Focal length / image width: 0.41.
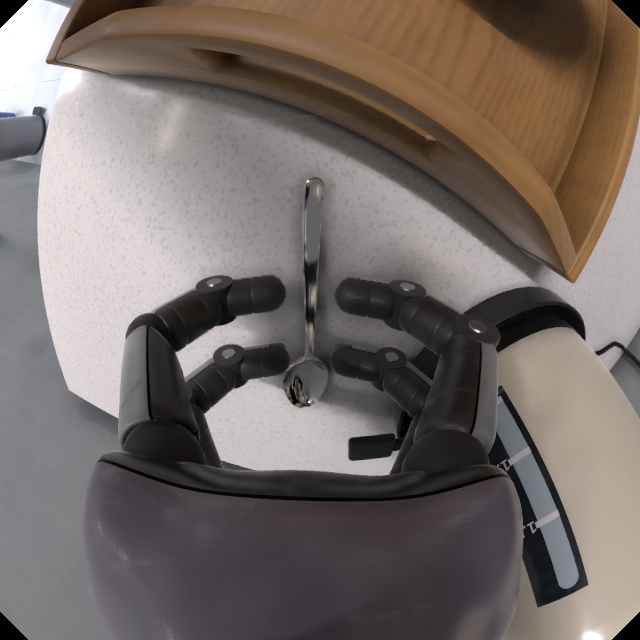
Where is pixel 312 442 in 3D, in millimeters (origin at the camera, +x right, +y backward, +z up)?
(-7, -213, -108)

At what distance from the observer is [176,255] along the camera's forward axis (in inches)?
4.82

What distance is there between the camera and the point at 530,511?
0.06 m

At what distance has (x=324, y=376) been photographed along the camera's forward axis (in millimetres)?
163

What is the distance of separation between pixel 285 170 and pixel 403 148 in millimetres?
52

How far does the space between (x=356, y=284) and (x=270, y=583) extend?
98 millimetres

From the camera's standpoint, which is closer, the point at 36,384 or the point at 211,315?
the point at 211,315

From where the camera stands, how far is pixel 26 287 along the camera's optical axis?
0.26m

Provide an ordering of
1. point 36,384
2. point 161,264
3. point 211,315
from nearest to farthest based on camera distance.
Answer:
point 211,315 < point 161,264 < point 36,384

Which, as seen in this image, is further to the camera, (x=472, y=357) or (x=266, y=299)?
(x=266, y=299)

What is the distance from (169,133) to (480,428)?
0.525ft

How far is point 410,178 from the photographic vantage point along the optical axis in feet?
0.34

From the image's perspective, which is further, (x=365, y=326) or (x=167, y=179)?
(x=365, y=326)

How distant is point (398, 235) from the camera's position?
0.392 feet

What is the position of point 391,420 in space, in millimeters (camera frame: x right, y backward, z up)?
(58, -197, -82)

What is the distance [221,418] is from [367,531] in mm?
200

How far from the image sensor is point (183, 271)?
0.13m

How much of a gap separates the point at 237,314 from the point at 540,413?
0.14 m

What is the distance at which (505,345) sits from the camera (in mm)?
118

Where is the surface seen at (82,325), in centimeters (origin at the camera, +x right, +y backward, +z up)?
(-18.8, -14.6, -0.4)

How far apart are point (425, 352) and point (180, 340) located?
13.3cm

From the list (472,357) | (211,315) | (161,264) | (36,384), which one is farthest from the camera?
(36,384)

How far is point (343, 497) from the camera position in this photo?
2.9 centimetres
